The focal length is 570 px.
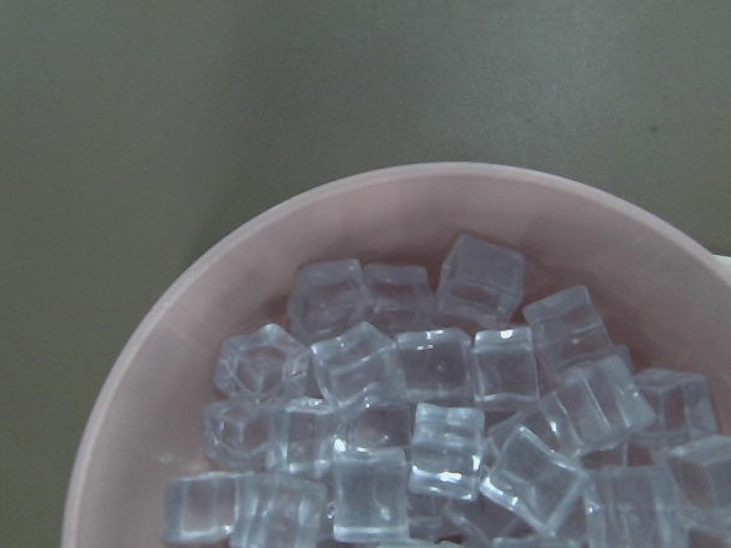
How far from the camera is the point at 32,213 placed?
270mm

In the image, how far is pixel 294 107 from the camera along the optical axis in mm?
269

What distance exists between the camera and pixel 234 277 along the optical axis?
167mm

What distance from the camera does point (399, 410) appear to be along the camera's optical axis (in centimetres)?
18.8

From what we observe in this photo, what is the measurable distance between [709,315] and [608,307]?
0.035 metres

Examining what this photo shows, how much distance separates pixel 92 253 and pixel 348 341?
0.478ft

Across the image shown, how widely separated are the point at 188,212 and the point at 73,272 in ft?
0.198

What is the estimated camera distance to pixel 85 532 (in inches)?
5.78

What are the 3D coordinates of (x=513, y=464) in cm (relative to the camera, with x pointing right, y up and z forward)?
(4.6, -5.9, 17.5)

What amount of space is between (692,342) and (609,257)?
0.035 meters

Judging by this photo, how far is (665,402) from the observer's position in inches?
6.79

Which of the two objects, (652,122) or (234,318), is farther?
(652,122)

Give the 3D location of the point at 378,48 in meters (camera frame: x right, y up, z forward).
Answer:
(0.006, 0.106, 0.270)

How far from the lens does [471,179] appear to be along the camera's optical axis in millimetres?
154

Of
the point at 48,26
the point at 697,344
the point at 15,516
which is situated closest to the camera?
the point at 697,344

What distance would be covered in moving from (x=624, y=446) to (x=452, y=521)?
0.190ft

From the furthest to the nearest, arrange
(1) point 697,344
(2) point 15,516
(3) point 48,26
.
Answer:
1. (3) point 48,26
2. (2) point 15,516
3. (1) point 697,344

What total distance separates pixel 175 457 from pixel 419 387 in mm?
83

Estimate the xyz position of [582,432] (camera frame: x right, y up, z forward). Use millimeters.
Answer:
(67, -49, 174)

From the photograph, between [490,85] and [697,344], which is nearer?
[697,344]

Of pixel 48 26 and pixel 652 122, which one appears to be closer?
pixel 652 122

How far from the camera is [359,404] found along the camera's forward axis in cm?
18.8

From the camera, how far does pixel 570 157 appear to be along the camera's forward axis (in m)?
0.256
